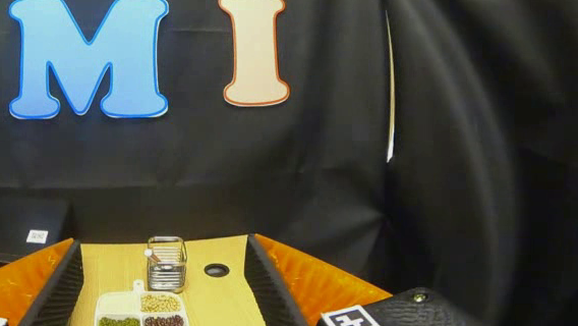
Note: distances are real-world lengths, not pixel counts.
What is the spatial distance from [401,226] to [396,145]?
0.27 meters

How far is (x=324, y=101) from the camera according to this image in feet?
2.76

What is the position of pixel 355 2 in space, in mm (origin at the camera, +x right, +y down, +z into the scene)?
(225, -476, 805)

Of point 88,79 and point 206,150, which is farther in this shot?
point 206,150

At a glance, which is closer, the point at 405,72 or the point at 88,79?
the point at 88,79

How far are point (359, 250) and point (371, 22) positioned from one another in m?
0.75

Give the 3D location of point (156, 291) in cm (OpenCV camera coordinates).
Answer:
(-22.7, 29.5, 55.5)

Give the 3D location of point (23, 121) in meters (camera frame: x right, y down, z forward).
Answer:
(-0.530, -0.079, 0.495)

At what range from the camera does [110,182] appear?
0.64 meters

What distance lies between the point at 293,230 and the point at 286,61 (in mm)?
519

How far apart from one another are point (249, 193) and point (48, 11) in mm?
679

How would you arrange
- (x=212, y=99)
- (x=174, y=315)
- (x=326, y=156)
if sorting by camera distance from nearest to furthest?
(x=174, y=315) < (x=212, y=99) < (x=326, y=156)

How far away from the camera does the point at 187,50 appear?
63.3 centimetres

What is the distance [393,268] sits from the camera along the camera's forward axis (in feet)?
3.17

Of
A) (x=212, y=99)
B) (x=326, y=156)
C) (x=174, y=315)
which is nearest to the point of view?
(x=174, y=315)

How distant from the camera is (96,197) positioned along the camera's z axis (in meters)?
0.63

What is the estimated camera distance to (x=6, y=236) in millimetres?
340

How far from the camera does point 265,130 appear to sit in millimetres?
787

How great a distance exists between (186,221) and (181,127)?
0.27 m

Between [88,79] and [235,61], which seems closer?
[88,79]

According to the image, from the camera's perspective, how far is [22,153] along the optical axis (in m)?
0.51

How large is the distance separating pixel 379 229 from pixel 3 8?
1.21 metres

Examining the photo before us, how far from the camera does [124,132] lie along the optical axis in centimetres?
61.9
